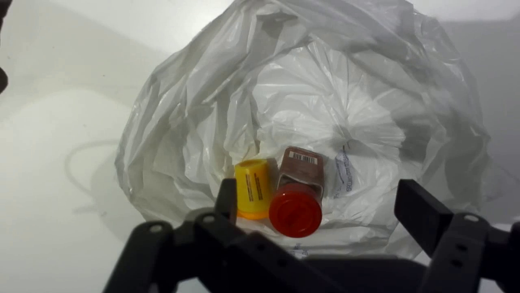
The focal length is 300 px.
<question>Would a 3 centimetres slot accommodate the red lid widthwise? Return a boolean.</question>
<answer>False</answer>
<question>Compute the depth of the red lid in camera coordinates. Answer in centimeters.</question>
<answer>24.1</answer>
